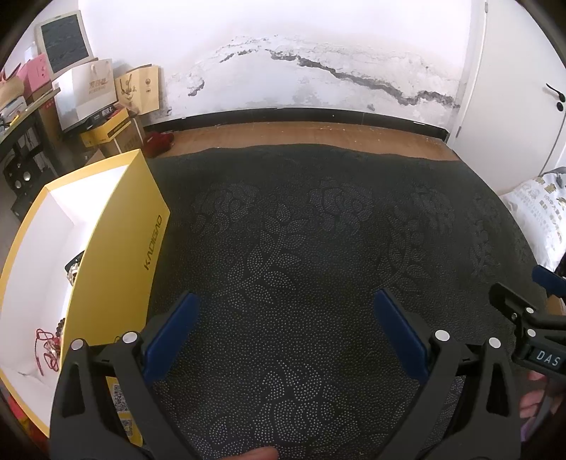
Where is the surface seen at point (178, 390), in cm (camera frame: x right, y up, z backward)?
(-9.9, -15.2, -14.4)

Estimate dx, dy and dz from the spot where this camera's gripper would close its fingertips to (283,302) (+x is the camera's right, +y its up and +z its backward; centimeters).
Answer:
(0.0, -3.7, -7.5)

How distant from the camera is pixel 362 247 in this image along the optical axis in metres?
0.244

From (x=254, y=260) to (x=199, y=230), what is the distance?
8.5 centimetres

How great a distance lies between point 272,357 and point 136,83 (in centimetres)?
160.5

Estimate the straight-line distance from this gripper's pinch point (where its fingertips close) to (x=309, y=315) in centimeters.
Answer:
8.6

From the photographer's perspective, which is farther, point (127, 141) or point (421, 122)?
point (421, 122)

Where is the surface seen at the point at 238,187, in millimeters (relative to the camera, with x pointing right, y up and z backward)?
(-65, 61, -307)

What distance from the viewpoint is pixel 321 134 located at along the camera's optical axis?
1.298 metres

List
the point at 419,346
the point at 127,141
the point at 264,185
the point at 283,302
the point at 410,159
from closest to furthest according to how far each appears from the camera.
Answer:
1. the point at 419,346
2. the point at 283,302
3. the point at 264,185
4. the point at 410,159
5. the point at 127,141

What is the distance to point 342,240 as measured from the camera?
25.1 centimetres

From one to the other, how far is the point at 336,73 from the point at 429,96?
76.9cm

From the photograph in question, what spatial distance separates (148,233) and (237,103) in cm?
140.3

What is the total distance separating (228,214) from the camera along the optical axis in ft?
0.905

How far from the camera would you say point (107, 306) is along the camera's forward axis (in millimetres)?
126

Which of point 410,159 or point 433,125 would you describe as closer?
point 410,159

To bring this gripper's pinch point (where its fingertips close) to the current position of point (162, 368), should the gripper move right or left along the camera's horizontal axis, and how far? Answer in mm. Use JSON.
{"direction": "left", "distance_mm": 49}

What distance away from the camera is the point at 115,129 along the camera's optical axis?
0.873 metres

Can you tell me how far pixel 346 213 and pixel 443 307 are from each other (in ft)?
0.573

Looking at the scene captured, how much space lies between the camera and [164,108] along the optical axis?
4.108 ft

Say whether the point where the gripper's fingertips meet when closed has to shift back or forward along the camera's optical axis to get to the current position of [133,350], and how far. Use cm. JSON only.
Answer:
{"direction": "back", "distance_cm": 7.4}

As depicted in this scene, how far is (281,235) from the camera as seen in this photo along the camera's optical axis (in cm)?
25.6

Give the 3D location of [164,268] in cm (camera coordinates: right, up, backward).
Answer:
(-14.1, -4.7, -22.6)

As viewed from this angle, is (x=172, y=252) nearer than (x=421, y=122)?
Yes

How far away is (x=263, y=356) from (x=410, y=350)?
14.3 cm

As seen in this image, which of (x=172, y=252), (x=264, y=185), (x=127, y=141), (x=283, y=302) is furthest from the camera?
(x=127, y=141)

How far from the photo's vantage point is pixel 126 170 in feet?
0.553
